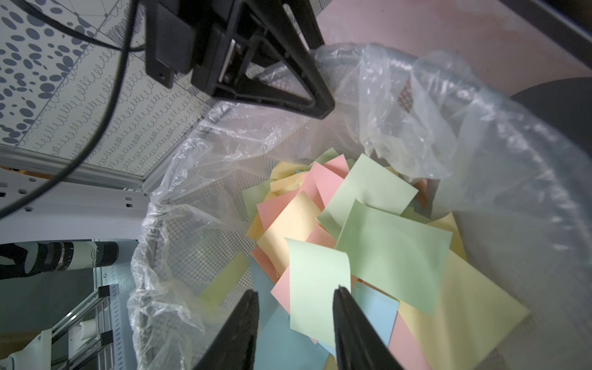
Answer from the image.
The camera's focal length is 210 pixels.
(1) How far must the fingertips go to be at the note near [320, 272]? If it isn't there, say "none".
Solution: Roughly 2.4 inches.
